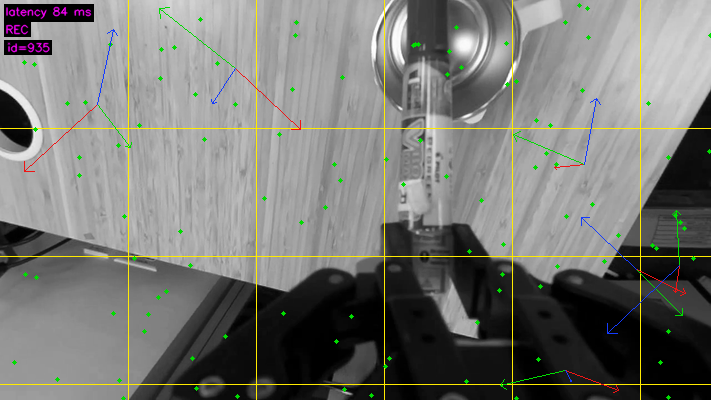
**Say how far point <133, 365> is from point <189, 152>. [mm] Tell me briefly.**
They're about 635 millimeters apart.

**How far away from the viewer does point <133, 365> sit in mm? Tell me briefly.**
It's roughly 847 millimeters from the lens.

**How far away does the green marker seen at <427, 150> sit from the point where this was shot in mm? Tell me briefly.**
It's 173 millimeters away.

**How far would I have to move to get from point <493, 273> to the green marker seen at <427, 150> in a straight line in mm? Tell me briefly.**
It's about 66 millimeters.

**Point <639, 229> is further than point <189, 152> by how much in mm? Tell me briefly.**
821 millimeters.

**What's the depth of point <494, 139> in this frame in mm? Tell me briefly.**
Maybe 375 millimeters.

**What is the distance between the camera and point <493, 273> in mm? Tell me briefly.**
Looks like 126 millimeters.

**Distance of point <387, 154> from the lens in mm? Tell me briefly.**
About 398 millimeters.

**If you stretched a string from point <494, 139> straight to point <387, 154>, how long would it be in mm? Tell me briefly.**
It comes to 100 millimeters.

